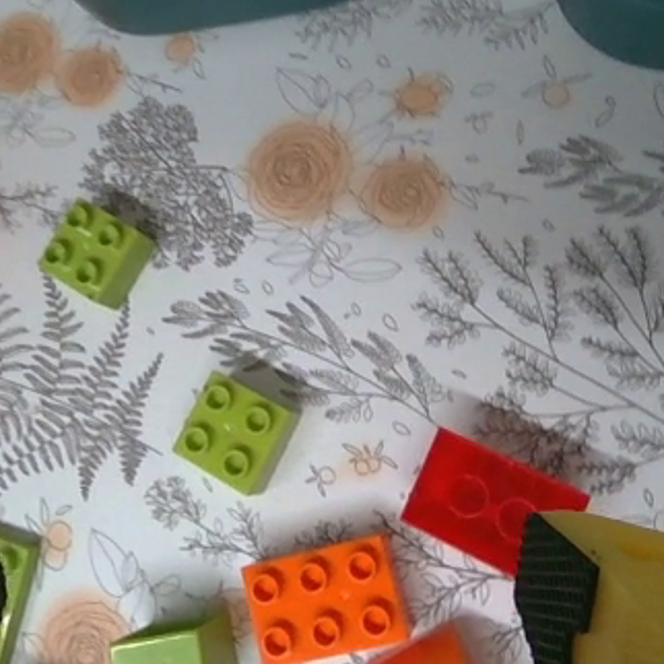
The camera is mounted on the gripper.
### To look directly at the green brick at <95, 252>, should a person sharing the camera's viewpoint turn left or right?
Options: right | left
left

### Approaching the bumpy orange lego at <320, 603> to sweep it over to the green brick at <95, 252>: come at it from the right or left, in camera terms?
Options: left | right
right

